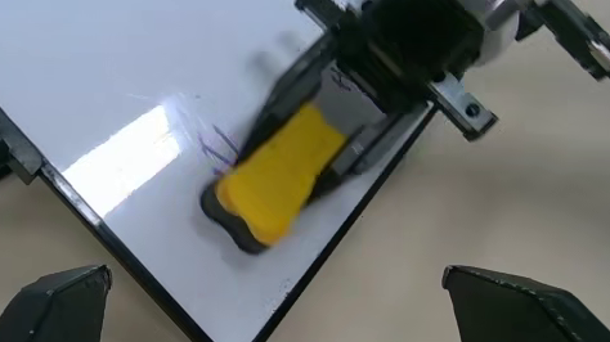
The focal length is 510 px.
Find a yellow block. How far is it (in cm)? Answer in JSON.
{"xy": [268, 188], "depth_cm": 20.2}
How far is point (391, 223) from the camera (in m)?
0.25
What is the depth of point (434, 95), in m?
0.20
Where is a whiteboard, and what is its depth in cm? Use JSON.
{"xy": [133, 46], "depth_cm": 20.5}
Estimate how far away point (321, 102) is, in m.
0.22
